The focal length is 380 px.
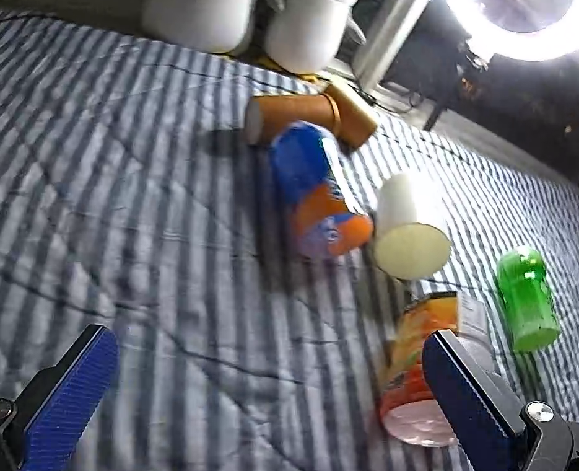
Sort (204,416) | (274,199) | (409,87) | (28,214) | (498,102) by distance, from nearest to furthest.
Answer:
(204,416) → (28,214) → (274,199) → (409,87) → (498,102)

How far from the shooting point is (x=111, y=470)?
0.164 meters

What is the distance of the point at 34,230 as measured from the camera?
0.230m

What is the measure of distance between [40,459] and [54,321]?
16.8 cm

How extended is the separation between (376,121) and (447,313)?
275mm

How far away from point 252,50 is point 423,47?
0.325 metres

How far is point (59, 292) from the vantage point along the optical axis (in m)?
0.213

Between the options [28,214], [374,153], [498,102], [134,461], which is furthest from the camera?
[498,102]

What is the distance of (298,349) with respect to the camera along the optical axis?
0.873 feet

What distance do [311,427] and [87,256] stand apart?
0.192m

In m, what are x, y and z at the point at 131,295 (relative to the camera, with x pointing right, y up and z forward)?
(-0.105, -0.041, 0.237)

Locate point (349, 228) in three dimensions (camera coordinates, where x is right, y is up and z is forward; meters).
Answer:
(0.049, 0.005, 0.309)

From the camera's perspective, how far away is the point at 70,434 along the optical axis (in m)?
0.076

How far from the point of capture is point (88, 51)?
1.253 ft

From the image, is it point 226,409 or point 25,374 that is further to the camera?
point 226,409

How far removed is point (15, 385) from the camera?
0.167m

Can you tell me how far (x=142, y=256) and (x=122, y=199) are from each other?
5.7cm

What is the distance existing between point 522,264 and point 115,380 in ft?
1.384

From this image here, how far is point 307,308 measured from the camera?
0.293 m

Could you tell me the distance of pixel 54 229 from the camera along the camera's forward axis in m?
0.238

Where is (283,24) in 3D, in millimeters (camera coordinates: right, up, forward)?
(-5, 312, 506)

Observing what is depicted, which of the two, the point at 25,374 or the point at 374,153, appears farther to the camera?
the point at 374,153

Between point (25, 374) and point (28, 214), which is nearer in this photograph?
point (25, 374)
